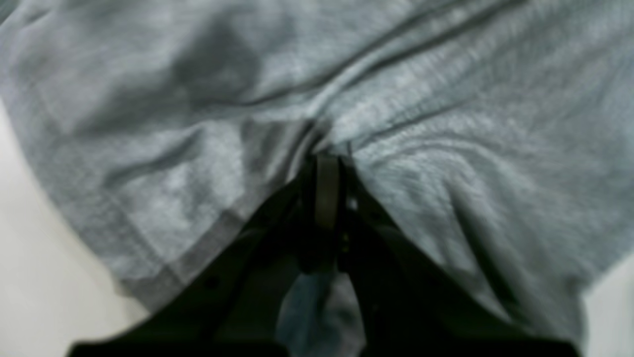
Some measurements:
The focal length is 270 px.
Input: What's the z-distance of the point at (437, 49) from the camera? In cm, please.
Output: 12.1 centimetres.
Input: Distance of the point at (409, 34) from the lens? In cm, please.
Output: 11.9 centimetres.
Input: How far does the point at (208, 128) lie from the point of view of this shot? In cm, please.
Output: 13.0 centimetres.
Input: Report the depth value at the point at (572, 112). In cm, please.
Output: 12.7 centimetres.
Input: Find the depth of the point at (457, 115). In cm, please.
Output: 12.7 centimetres.
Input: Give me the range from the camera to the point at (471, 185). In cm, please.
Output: 13.4 centimetres.
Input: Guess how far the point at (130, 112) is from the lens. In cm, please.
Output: 12.6 centimetres.
